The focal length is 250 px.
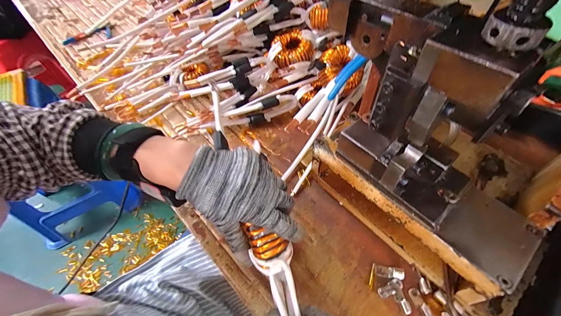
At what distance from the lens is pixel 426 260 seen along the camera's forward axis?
30.1 cm

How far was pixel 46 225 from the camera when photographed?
0.95m

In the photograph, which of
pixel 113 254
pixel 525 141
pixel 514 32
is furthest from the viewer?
pixel 113 254

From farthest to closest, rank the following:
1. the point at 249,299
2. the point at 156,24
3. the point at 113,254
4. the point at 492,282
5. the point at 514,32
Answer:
the point at 113,254, the point at 156,24, the point at 249,299, the point at 492,282, the point at 514,32

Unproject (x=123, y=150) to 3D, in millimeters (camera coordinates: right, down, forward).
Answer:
(-162, -8, 254)

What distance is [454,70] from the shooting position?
0.16 metres

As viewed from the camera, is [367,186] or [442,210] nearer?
[442,210]

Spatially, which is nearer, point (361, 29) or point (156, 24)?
point (361, 29)

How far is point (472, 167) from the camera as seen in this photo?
0.37m

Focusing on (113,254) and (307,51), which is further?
(113,254)

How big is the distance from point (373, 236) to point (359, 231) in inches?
0.76

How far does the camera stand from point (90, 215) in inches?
42.16

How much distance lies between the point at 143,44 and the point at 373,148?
55.2cm

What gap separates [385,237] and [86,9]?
1082 millimetres

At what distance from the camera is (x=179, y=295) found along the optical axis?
0.40 m

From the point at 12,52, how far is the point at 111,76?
1190 mm

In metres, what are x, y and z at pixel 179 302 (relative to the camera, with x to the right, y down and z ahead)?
(-0.163, 0.234, 0.399)

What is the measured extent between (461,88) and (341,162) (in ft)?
0.54

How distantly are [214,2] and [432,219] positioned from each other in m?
0.45

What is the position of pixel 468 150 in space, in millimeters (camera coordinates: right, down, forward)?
(301, -13, 394)

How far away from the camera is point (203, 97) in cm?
51.8

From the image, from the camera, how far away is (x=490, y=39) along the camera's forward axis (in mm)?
148

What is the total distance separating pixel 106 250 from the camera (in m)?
1.02
